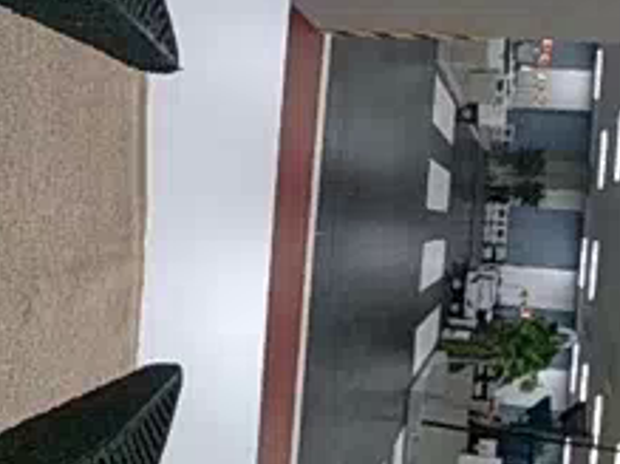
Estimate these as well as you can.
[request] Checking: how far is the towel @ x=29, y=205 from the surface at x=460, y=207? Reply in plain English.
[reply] The Euclidean distance from the towel @ x=29, y=205 to the surface at x=460, y=207 measures 30.6 ft.
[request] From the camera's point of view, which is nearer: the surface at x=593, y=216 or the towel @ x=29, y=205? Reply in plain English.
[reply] Of the surface at x=593, y=216 and the towel @ x=29, y=205, nearest the camera position is the towel @ x=29, y=205.
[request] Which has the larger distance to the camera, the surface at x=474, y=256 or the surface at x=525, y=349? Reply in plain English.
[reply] Of the surface at x=474, y=256 and the surface at x=525, y=349, the one sitting further away is the surface at x=474, y=256.
